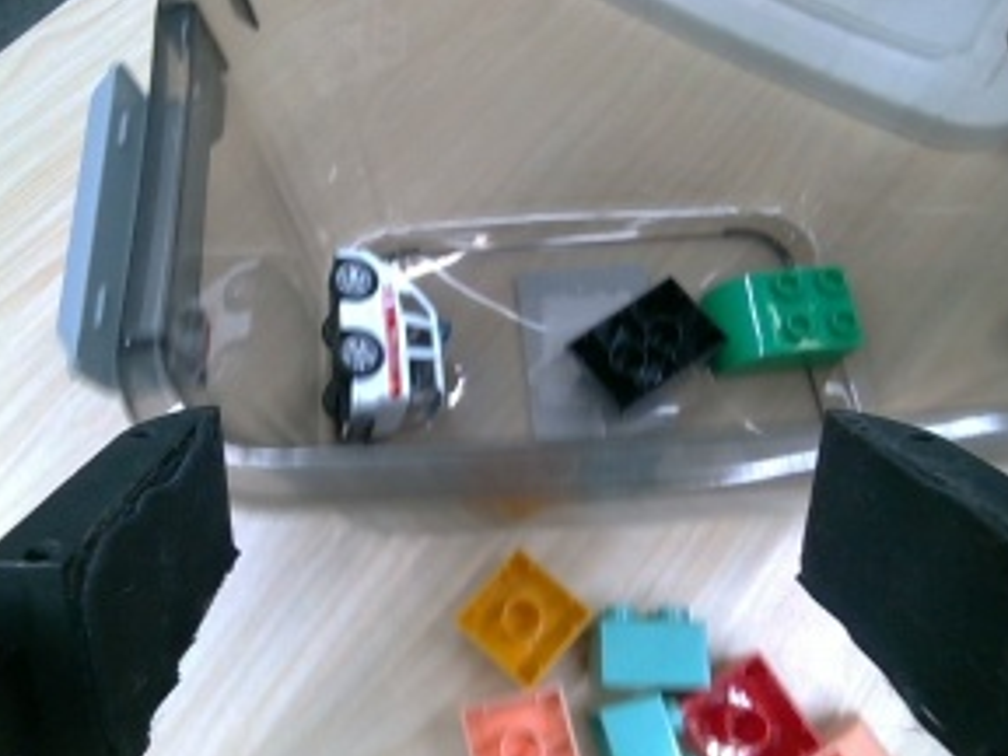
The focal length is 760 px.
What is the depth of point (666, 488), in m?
0.14
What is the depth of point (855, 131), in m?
0.33
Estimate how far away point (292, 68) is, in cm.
34.8
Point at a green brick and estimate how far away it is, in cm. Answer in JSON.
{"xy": [782, 313], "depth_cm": 27.0}
